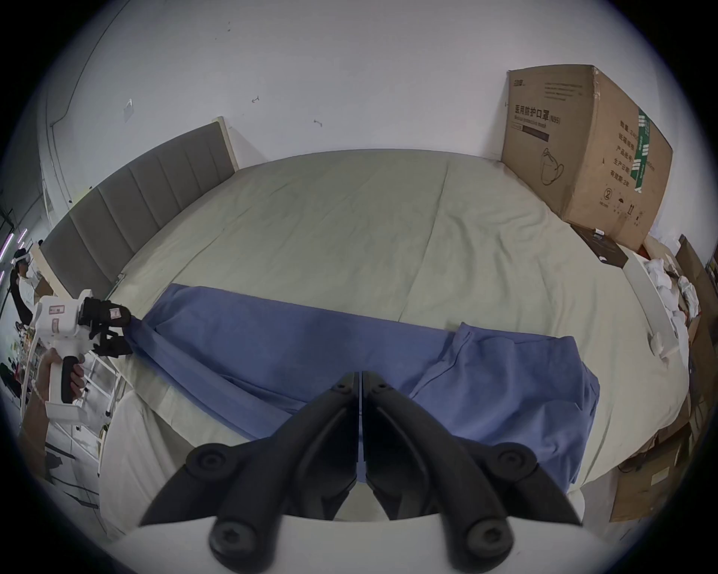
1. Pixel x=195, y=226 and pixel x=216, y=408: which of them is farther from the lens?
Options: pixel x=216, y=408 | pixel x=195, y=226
pixel x=195, y=226
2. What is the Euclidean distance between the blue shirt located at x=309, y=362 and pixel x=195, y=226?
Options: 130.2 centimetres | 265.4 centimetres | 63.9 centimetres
63.9 centimetres
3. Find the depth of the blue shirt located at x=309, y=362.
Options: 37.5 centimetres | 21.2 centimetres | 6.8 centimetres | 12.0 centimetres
21.2 centimetres
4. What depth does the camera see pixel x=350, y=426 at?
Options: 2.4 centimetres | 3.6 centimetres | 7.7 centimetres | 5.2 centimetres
7.7 centimetres
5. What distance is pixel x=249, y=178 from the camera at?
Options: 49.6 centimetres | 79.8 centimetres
79.8 centimetres
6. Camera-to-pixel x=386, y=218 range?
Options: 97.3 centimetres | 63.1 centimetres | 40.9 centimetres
40.9 centimetres
